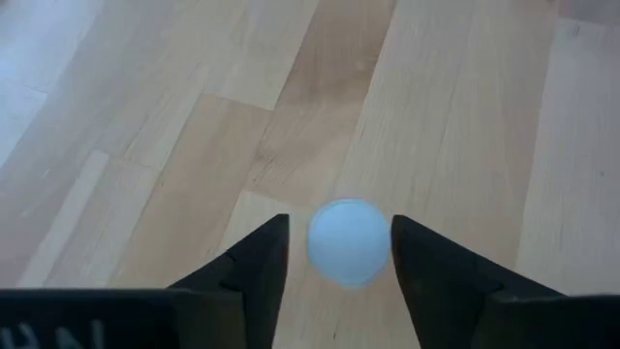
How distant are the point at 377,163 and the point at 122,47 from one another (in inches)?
7.03

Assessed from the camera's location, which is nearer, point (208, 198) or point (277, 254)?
point (277, 254)

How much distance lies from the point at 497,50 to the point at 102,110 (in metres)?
0.238

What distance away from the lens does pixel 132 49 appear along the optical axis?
0.200m

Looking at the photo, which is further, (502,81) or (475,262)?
(502,81)

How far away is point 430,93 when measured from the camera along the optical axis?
0.177m

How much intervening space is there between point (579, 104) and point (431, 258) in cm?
16.1

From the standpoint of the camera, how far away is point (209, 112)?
0.183m

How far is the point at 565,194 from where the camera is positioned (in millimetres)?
156

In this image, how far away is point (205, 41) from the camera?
19.8 cm

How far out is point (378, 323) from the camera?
0.475ft

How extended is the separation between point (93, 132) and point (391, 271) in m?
0.186

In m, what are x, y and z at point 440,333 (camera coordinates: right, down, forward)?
(0.030, 0.036, 0.073)

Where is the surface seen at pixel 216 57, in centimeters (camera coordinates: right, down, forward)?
(-6.0, -7.4, 19.4)

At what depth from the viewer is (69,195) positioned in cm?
17.4

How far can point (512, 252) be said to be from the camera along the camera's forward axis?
150 mm

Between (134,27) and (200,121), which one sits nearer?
(200,121)

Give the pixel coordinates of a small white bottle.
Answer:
(350, 241)
